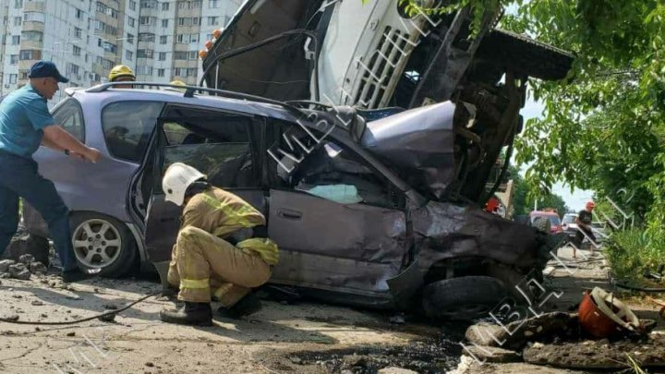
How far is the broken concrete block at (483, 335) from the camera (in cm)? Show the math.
Edge pixels: (466, 329), (505, 335)
Physical span ~ 25.0 cm
Apparent span = sqrt((505 - 466)**2 + (335 - 329)**2) = 39 px
Focal length ~ 700 px
Distance from the camera = focal length * physical span / apparent span = 700 * 25.0 / 39 = 448.7 cm
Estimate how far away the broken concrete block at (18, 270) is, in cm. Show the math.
Edge pixels: (8, 271), (30, 271)
Physical span ~ 16.9 cm
Apparent span = 30 - 8 = 22 px
Distance from the camera = focal length * physical span / apparent span = 700 * 16.9 / 22 = 537.7 cm
